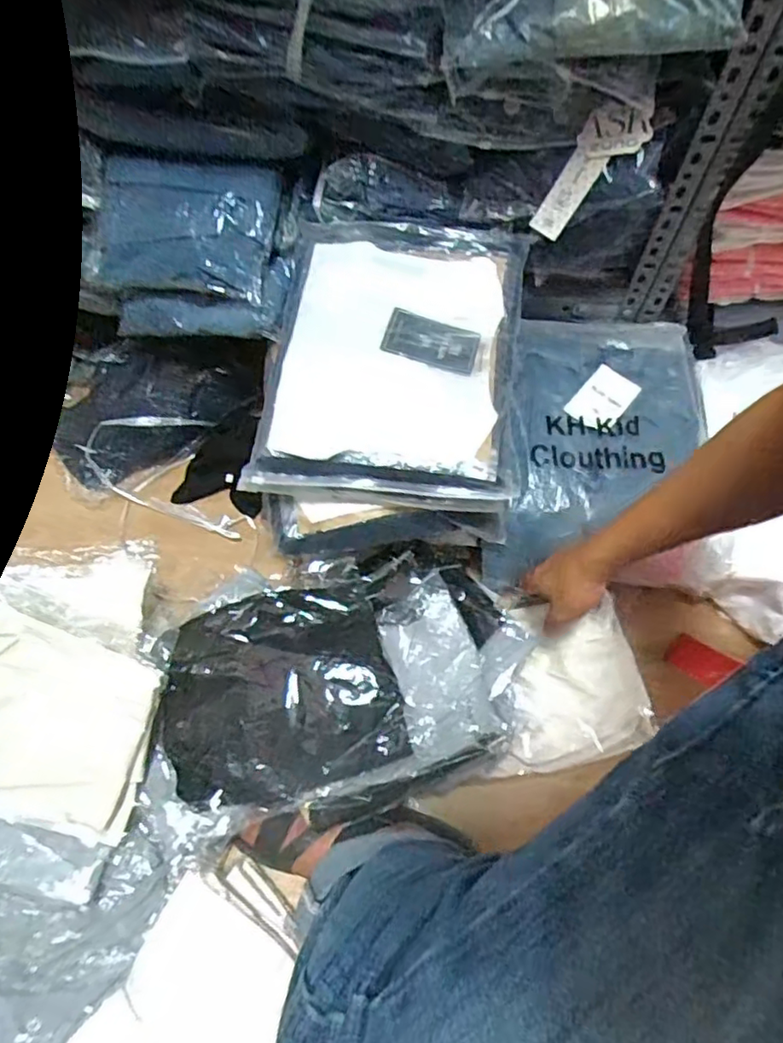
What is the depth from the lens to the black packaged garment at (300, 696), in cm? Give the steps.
Edges: (158, 738), (386, 661)
Physical span parallel to the image plane ≈ 24.6 cm
Apparent span = √((386 − 158)² + (738 − 661)²) = 241 px
Focal length ≈ 610 px
Distance = focal length × physical span ÷ apparent span = 610 × 24.6 ÷ 241 = 62.3 cm
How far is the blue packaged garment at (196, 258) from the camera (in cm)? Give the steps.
Edges: (83, 269), (284, 269)
Physical span parallel to the image plane ≈ 22.9 cm
Apparent span = 284 − 83 = 201 px
Distance = focal length × physical span ÷ apparent span = 610 × 22.9 ÷ 201 = 69.5 cm
